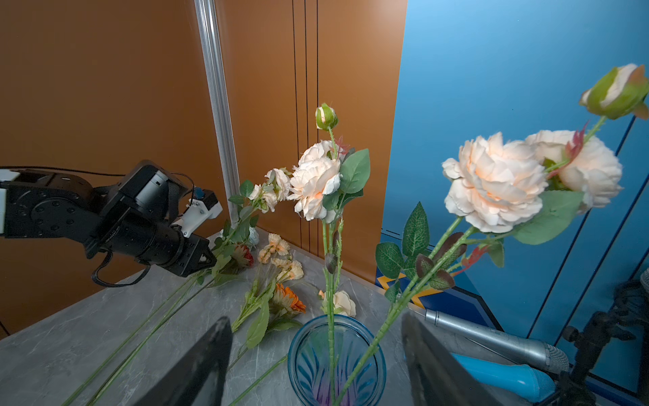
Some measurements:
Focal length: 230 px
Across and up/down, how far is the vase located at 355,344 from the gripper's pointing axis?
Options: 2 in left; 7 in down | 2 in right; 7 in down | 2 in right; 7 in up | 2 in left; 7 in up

2 in right; 7 in down

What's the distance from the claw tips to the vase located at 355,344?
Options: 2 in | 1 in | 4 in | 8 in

8 in

